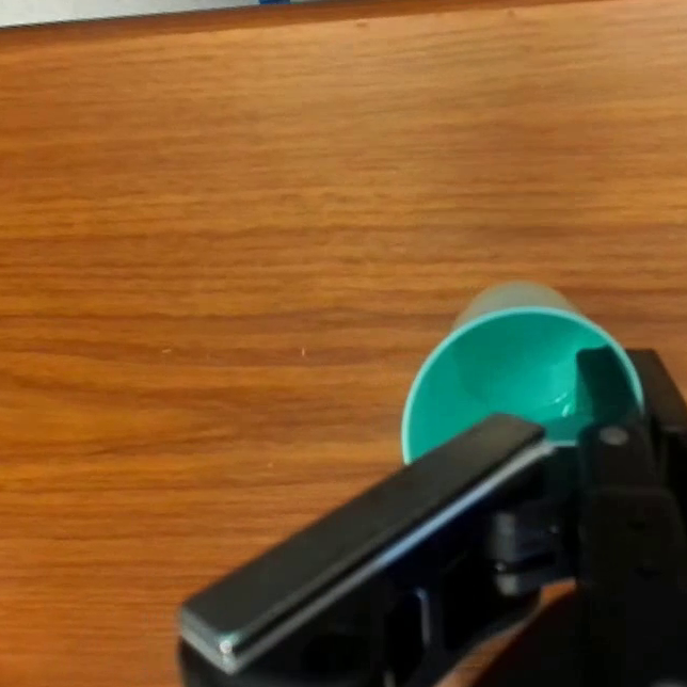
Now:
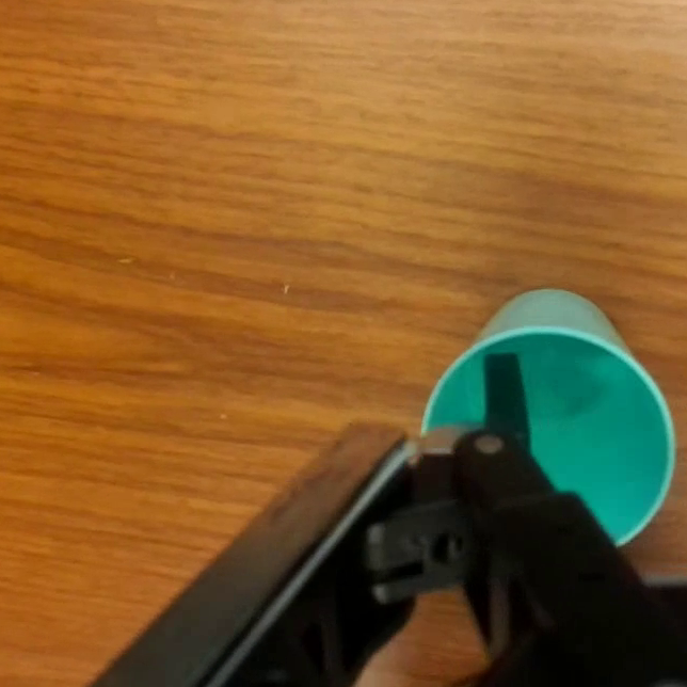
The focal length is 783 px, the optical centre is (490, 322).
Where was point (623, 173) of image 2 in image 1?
[565, 212]
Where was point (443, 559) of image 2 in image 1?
on the gripper
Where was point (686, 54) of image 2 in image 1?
[600, 107]
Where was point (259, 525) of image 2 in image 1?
on the gripper
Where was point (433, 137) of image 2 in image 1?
[403, 208]
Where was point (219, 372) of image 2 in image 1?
[260, 430]
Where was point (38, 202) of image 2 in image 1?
[87, 314]
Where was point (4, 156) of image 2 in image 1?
[52, 282]
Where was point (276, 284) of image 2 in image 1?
[295, 349]
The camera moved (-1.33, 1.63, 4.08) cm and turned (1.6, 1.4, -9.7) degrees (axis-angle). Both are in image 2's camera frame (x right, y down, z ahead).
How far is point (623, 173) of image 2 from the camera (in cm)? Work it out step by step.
Same point in image 1: (565, 212)
Lens distortion: small
Corrected for the turn = (565, 212) rotated by (-1.6, -1.4, 9.7) degrees = (561, 247)
Disparity in y = 247 − 173 = 74 px
Pixels from centre = 247 − 322 = -75 px
Depth = (focal length × move down − pixels from centre × move ahead) ÷ disparity = (783 × 1.63 − (-75) × 4.08) ÷ 74 = (1276.29 − (-306)) ÷ 74 = 1582.29 ÷ 74 = 21.4 cm
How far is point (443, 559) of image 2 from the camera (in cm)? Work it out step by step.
Same point in image 1: it moves with the camera, so can't triangulate
Estimated depth ≈ 10.0 cm
